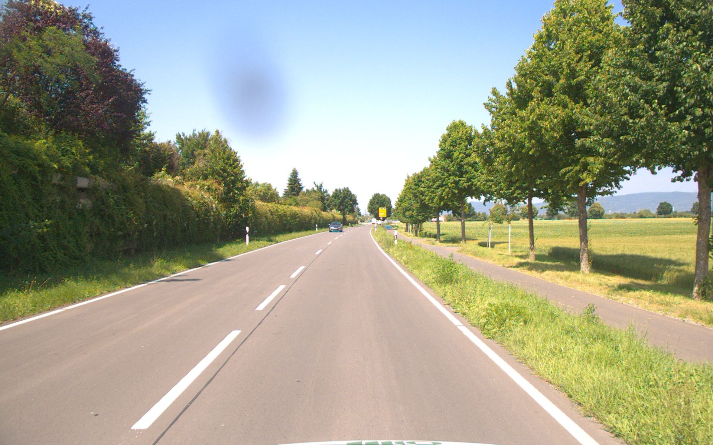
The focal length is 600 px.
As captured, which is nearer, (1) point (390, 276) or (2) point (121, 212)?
(1) point (390, 276)

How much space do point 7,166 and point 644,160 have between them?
15.8m

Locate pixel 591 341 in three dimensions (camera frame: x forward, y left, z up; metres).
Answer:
(6.80, -2.60, -1.32)

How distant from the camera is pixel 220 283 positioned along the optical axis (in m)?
14.9

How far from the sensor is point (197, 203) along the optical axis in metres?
27.9

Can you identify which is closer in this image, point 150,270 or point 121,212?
point 150,270

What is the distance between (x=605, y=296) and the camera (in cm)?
1821

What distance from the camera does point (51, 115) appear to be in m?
17.6

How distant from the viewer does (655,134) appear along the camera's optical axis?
15.8 m

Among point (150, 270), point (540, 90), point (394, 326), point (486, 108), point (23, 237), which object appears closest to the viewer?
point (394, 326)

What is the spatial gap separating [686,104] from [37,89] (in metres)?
16.7

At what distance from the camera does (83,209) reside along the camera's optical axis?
1677cm

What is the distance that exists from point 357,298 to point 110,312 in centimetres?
476

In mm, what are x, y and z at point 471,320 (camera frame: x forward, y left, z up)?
(9422, -1719, -1523)

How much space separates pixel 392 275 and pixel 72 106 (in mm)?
10829

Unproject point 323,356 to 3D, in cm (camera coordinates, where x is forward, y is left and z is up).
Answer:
(686, 45, -150)

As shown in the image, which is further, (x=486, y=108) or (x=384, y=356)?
(x=486, y=108)

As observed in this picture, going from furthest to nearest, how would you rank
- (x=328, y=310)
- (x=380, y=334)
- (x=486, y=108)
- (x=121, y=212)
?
1. (x=486, y=108)
2. (x=121, y=212)
3. (x=328, y=310)
4. (x=380, y=334)

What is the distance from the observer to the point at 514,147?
24685mm

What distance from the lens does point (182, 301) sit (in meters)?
11.5

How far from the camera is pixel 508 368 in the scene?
6.35 metres

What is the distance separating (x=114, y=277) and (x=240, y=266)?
6085 millimetres

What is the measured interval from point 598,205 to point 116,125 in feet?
63.3
